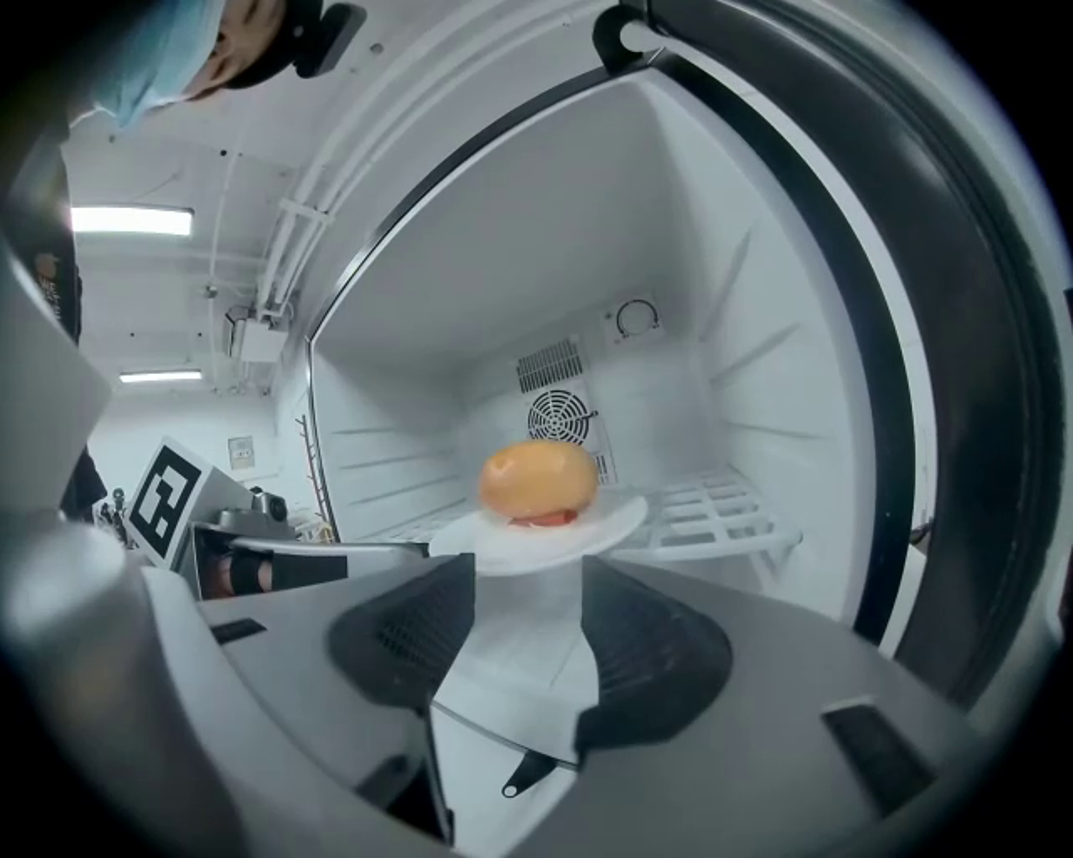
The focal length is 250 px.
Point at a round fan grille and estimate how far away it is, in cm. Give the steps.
Pixel: (560, 416)
Opposite edges: (530, 412), (589, 419)
Size in the image = √((589 - 530)² + (419 - 412)²) = 59 px
Real size ≈ 7.6 cm
Distance from the camera = focal length · real size / size in the image = 250 · 7.6 / 59 = 32.2 cm
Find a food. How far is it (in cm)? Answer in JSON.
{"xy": [545, 493], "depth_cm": 15.2}
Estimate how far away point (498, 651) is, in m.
0.242
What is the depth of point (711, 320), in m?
0.151
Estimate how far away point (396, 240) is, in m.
0.144
